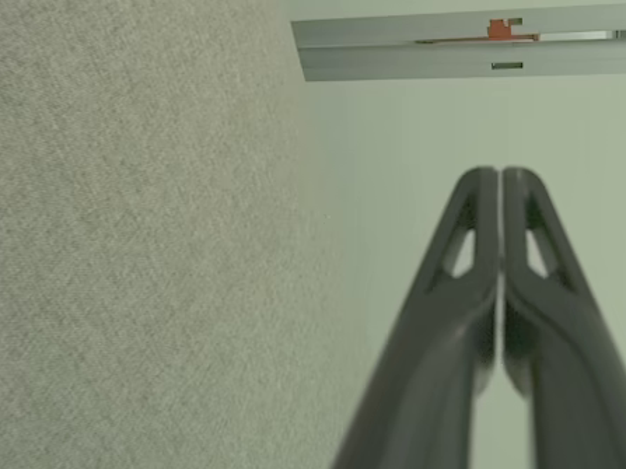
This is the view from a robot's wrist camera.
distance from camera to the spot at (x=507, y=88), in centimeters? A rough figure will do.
73 cm
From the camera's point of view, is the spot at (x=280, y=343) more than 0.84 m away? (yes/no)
No
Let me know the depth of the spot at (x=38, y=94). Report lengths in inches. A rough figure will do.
9 in
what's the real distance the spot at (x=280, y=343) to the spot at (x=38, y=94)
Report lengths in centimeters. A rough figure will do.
21 cm
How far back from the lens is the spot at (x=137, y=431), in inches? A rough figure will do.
11 in
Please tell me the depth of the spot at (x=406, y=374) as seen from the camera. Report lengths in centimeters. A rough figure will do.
7 cm
